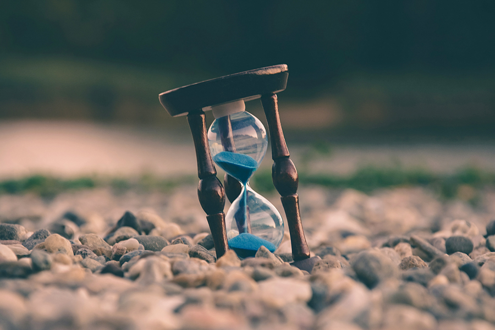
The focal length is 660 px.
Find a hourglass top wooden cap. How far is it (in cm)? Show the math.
Location: (225, 89)
Endpoints: (161, 104), (288, 74)
Size in the image = √((288 - 161)² + (104 - 74)²) = 130 px
True size ≈ 8.4 cm
Depth = focal length · true size / size in the image = 660 · 8.4 / 130 = 42.6 cm
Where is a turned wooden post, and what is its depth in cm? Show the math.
Location: (284, 178)
Endpoints: (268, 95), (302, 259)
Size in the image = √((302 - 268)² + (259 - 95)²) = 167 px
True size ≈ 11.2 cm
Depth = focal length · true size / size in the image = 660 · 11.2 / 167 = 44.3 cm
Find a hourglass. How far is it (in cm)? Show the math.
Location: (241, 161)
Endpoints: (220, 77), (292, 264)
Size in the image = √((292 - 220)² + (264 - 77)²) = 200 px
True size ≈ 13.3 cm
Depth = focal length · true size / size in the image = 660 · 13.3 / 200 = 43.9 cm
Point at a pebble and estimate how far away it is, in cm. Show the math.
Location: (284, 291)
Endpoints: (258, 291), (312, 291)
Size in the image = 312 - 258 = 54 px
True size ≈ 2.8 cm
Depth = focal length · true size / size in the image = 660 · 2.8 / 54 = 34.2 cm
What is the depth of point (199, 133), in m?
0.436
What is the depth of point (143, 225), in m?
0.539
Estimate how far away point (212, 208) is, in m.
0.435
